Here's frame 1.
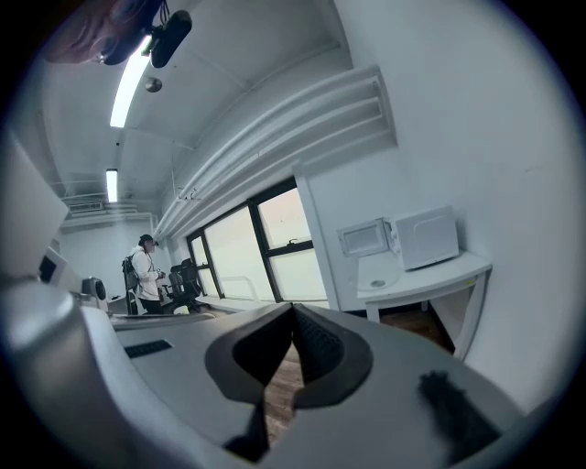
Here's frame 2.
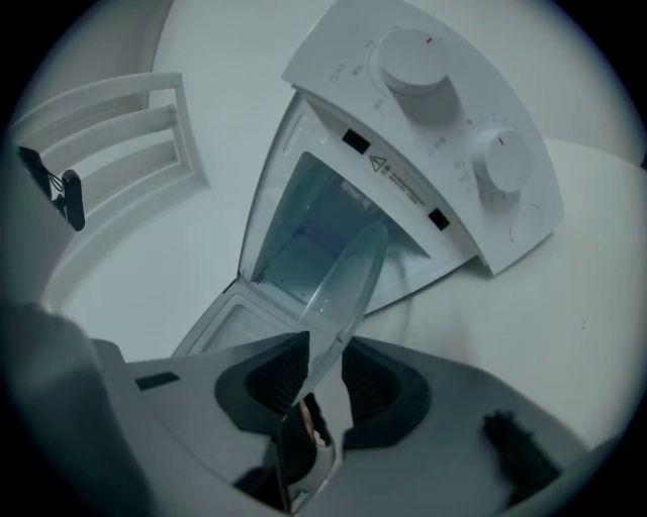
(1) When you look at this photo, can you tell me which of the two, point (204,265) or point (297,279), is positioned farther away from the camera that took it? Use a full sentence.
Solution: Of the two, point (204,265) and point (297,279), the farther is point (204,265).
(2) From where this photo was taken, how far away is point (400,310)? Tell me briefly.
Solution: The camera depth at point (400,310) is 0.21 m.
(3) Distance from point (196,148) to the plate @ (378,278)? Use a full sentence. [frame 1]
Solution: The plate @ (378,278) and point (196,148) sit about 3.23 m from each other.
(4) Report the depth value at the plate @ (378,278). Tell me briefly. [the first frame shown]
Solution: The plate @ (378,278) appears at a camera distance of 0.59 m.
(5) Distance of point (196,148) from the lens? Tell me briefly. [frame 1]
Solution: The camera depth at point (196,148) is 2.01 m.
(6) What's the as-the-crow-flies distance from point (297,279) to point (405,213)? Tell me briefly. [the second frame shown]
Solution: The straight-line distance between point (297,279) and point (405,213) is 0.33 m.
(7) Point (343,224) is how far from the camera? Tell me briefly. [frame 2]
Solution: In camera coordinates, point (343,224) has a depth of 0.44 m.
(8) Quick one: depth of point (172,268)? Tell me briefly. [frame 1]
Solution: The camera is separated from point (172,268) by 2.62 m.
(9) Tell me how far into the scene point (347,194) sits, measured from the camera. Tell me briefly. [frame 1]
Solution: The camera depth at point (347,194) is 1.21 m.
